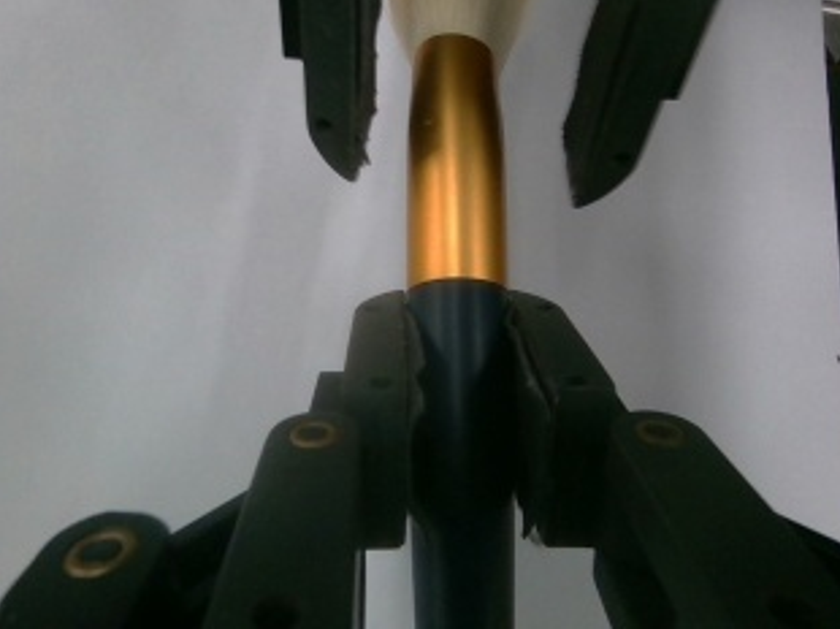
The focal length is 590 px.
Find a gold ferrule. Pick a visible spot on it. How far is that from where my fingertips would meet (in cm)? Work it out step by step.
Where the fingertips would meet: pixel (449, 342), depth ≈ 11.4 cm
Gold ferrule: pixel (456, 215), depth ≈ 8.5 cm
Ahead = object depth - fingertip depth = 8.5 - 11.4 = -2.9 cm
Right of the fingertips ≈ -0.1 cm
Down from the fingertips ≈ -2.0 cm
Distance = √(ahead² + right² + down²) = √((-2.9)² + (-0.1)² + (-2.0)²) = 3.5 cm
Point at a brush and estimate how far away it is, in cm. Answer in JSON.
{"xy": [456, 14], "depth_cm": 9.3}
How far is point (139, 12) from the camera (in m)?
0.195
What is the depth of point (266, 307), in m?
0.164
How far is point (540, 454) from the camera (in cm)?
7.1
